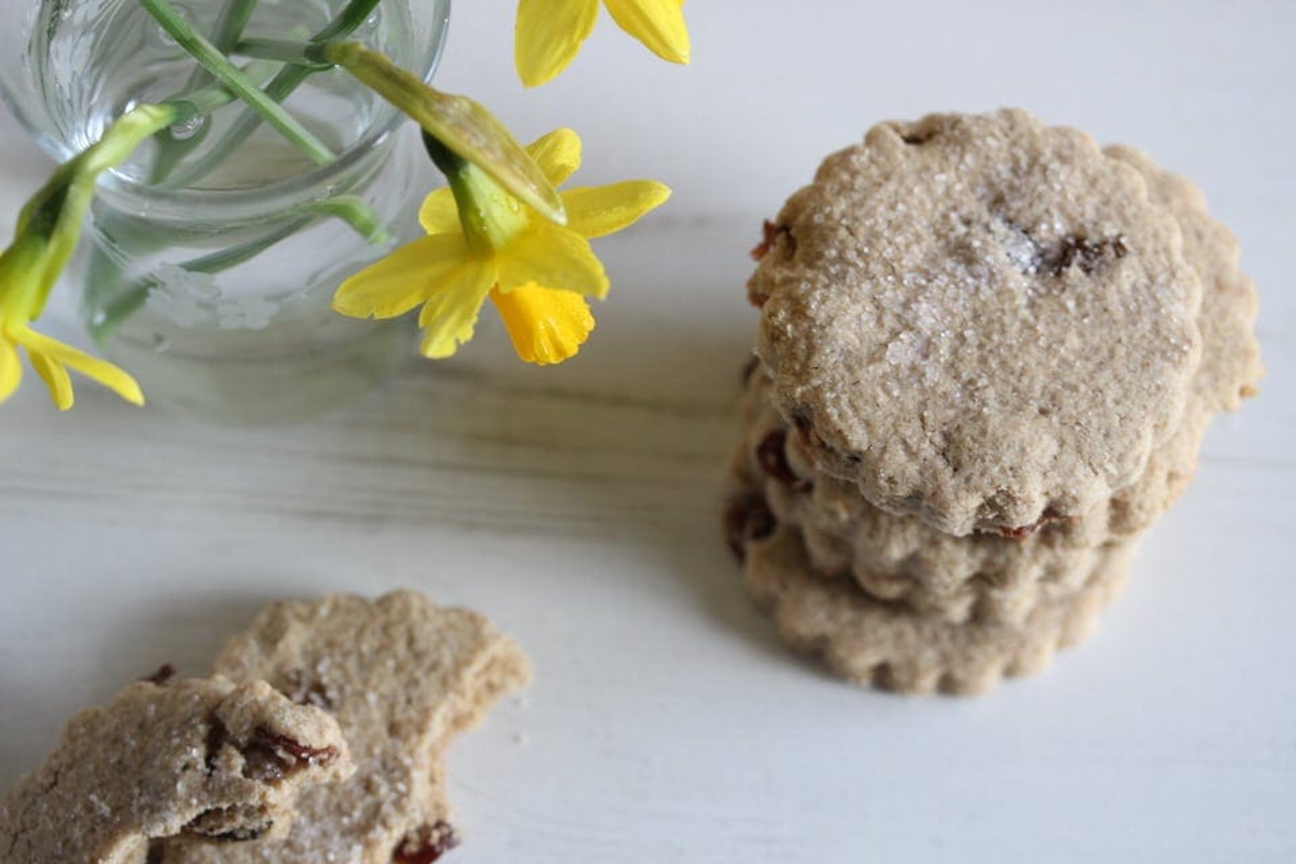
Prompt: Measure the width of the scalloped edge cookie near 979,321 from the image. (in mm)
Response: 64 mm

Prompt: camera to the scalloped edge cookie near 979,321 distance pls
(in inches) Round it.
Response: 13 in

